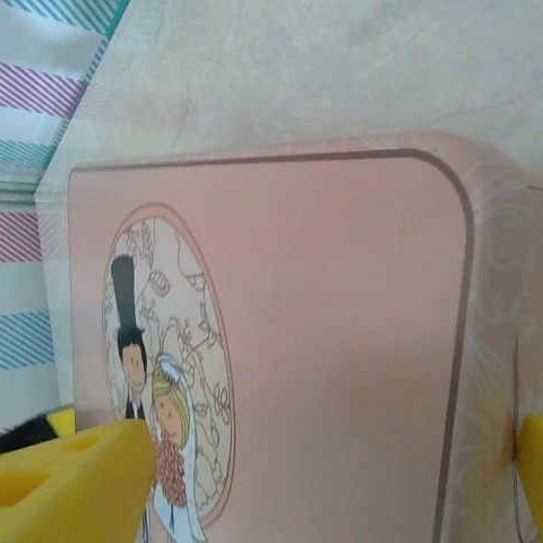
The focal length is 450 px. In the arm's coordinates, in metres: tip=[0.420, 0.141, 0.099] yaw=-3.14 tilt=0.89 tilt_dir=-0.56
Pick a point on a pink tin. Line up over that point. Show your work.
Pink tin: at (347, 316)
Spot straight below the gripper: (333, 440)
Error right in the picture ~ 0.006 m
Error up in the picture ~ 0.026 m
Picture right, in the arm's axes = (cos(yaw), sin(yaw)) = (cos(-3.14), sin(-3.14)) = (-1.000, -0.002)
Picture up, in the arm's axes = (-sin(yaw), cos(yaw)) = (0.002, -1.000)
Move = error right * picture right + error up * picture up = 0.006 * (-1.000, -0.002) + 0.026 * (0.002, -1.000) = (-0.006, -0.026) m
New position = tip + move = (0.420, 0.141) + (-0.006, -0.026) = (0.414, 0.115) m
Length of the move = sqrt((-0.006)**2 + (-0.026)**2) = 0.027 m
Lined up before the move (within 0.02 m)? 0.027 >= 0.02, so no
